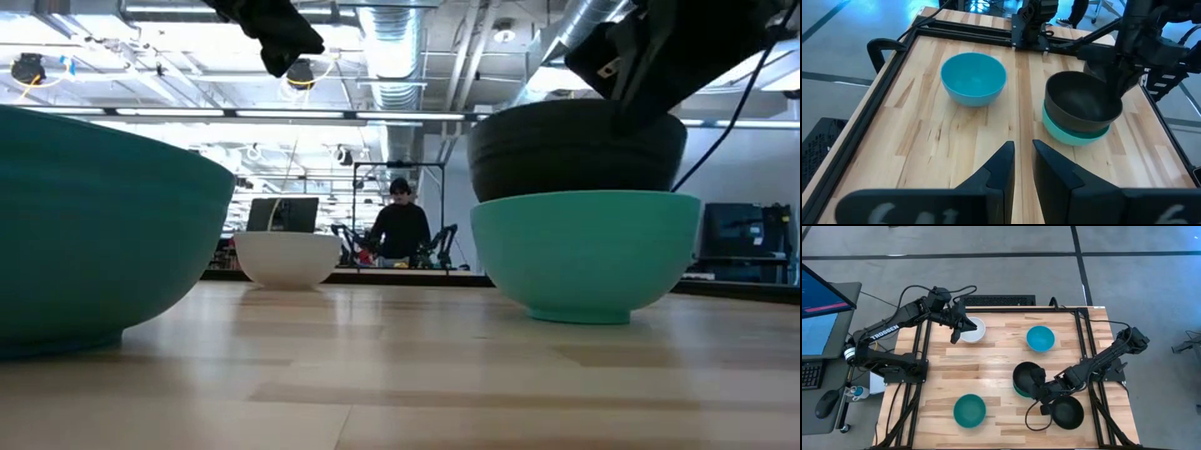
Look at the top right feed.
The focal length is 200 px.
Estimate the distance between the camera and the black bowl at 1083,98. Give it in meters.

0.459

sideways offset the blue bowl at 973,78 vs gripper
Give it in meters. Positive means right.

-0.089

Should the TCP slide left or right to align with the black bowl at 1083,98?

right

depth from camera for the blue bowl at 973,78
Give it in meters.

0.527

